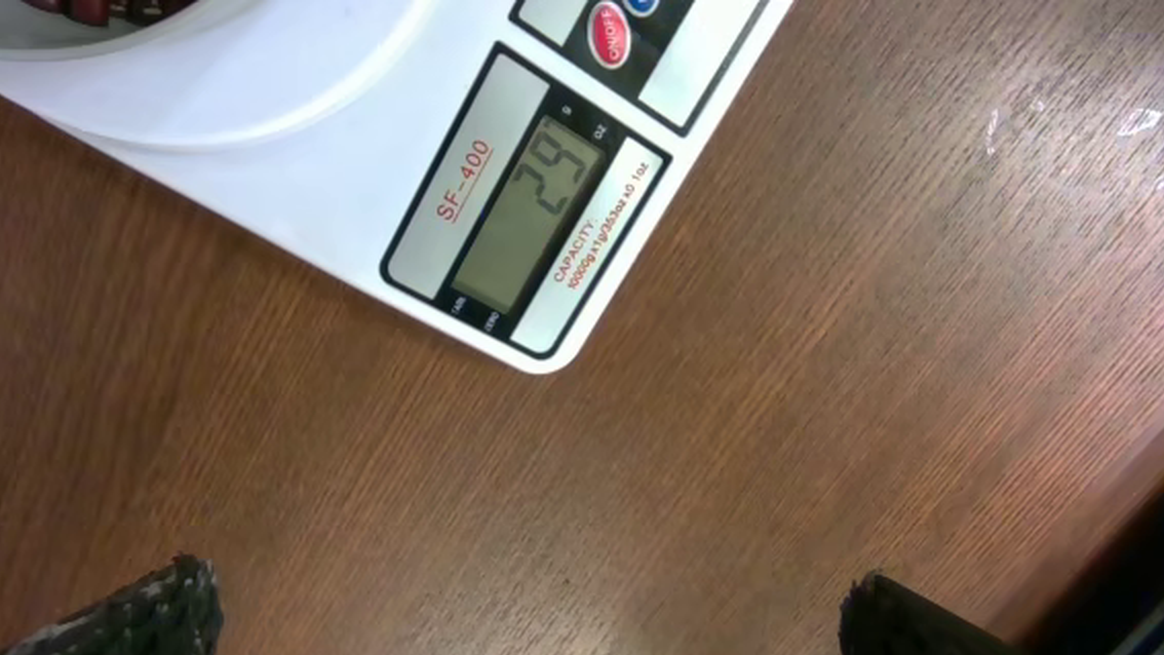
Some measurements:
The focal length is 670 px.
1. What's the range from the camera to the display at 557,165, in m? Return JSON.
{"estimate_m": 0.179}
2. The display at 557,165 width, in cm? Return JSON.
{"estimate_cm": 1.8}
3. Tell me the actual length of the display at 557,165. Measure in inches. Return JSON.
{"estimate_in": 2.0}
